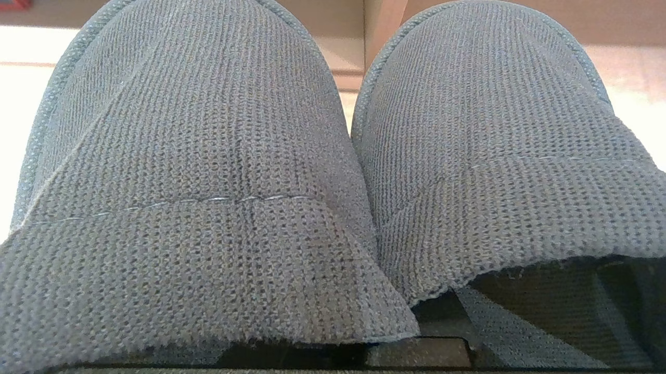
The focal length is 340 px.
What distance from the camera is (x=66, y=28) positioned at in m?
0.621

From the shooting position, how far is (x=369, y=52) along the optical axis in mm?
593
